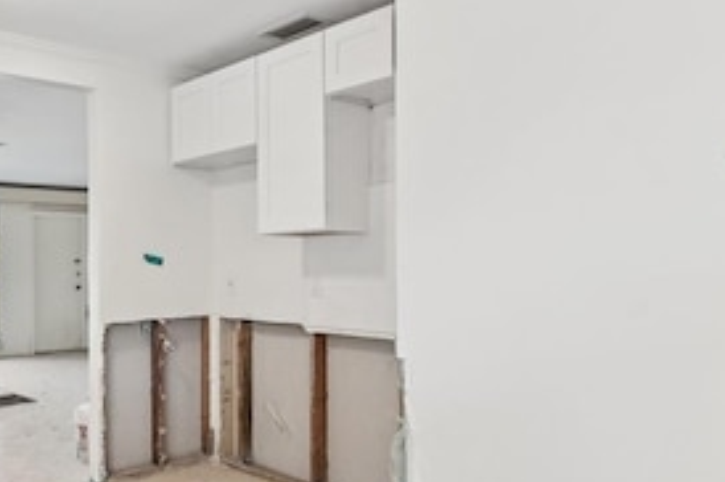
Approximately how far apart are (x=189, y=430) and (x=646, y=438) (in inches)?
119

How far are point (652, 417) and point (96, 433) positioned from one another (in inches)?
114

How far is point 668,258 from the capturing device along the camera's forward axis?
1825mm

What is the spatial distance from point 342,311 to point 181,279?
1.08 meters

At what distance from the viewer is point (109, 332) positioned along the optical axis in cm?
376

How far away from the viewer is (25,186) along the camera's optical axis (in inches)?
347

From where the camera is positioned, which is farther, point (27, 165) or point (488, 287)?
point (27, 165)

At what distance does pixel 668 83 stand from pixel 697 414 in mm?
763

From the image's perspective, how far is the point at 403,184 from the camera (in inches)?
91.0

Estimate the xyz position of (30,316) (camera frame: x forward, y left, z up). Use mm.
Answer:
(8713, 4580, -1035)

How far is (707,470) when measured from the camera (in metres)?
1.75

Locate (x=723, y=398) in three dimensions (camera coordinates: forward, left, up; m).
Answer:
(1.74, -0.76, -0.36)

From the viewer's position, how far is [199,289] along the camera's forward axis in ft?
13.8

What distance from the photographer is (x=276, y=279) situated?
397cm

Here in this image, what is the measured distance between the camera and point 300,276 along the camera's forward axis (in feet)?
12.6

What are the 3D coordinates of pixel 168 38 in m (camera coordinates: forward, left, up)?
(3.56, 1.04, 1.06)

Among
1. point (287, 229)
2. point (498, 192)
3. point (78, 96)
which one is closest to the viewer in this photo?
point (498, 192)

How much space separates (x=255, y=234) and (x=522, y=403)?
237 cm

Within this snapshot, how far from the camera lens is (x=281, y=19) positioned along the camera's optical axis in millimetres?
3423

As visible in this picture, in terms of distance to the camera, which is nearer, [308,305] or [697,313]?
[697,313]

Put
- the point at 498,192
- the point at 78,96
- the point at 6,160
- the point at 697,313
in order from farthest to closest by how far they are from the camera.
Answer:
the point at 6,160 > the point at 78,96 > the point at 498,192 > the point at 697,313

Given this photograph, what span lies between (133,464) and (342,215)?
1956 millimetres
